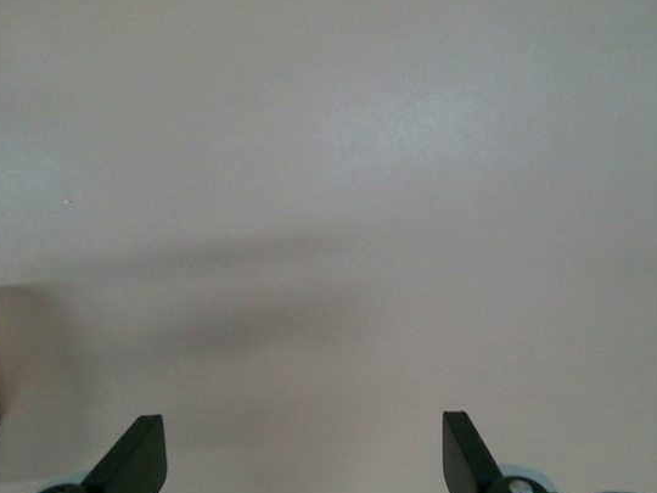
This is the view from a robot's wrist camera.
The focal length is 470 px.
Measured from the camera, point column 539, row 201 is 0.544 meters away.
In this image, the depth of point column 500, row 343 is roughly 0.571 meters.
Point column 500, row 343 lies at a distance from point column 80, row 27 of about 0.610 meters.
The distance between the camera and point column 403, row 196 comes out to 0.547 meters.
